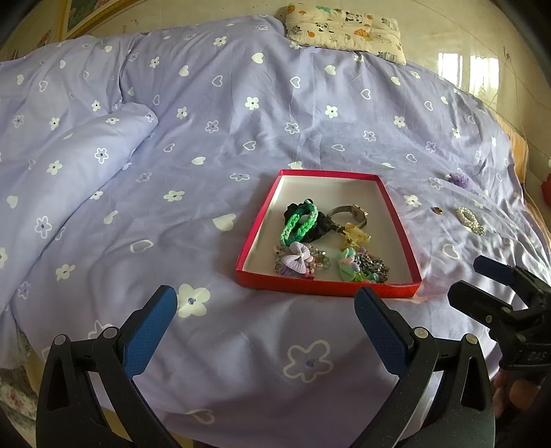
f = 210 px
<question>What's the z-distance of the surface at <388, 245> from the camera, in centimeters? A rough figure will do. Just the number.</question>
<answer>27</answer>
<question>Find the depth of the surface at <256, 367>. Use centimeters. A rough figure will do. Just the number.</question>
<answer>15</answer>
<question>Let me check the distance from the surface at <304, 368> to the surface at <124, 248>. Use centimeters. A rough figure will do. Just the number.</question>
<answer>29</answer>
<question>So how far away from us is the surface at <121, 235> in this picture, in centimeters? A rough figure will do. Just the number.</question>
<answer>30</answer>
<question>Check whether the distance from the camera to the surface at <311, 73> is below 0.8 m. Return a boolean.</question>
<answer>true</answer>
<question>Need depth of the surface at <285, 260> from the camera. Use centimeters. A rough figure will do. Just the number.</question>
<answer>22</answer>
